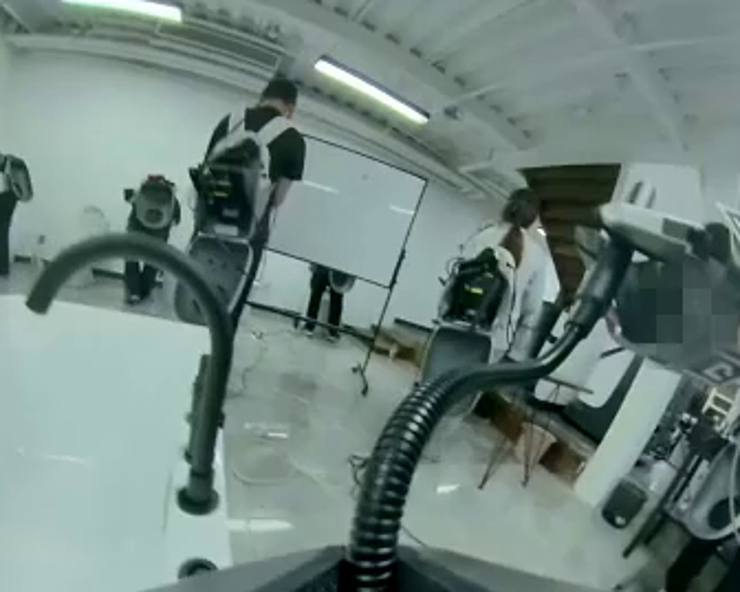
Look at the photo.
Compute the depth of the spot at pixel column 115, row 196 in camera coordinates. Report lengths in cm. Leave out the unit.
312.6
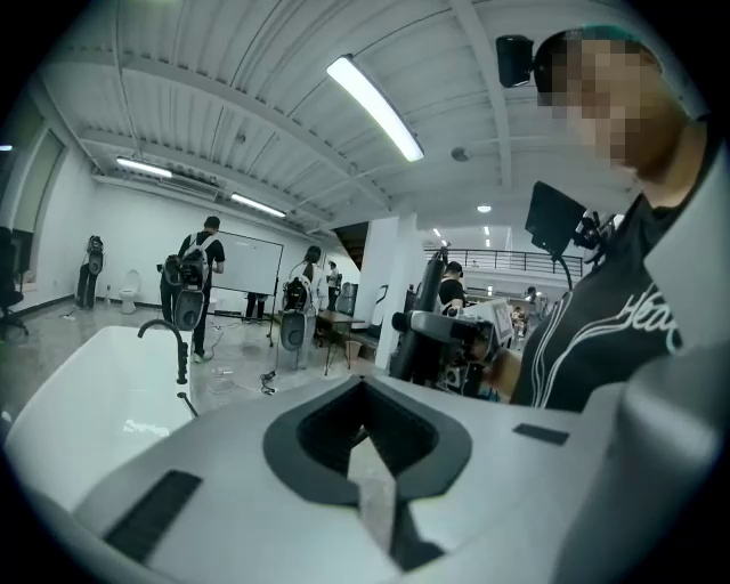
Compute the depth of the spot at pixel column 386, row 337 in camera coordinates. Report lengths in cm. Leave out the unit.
252.1
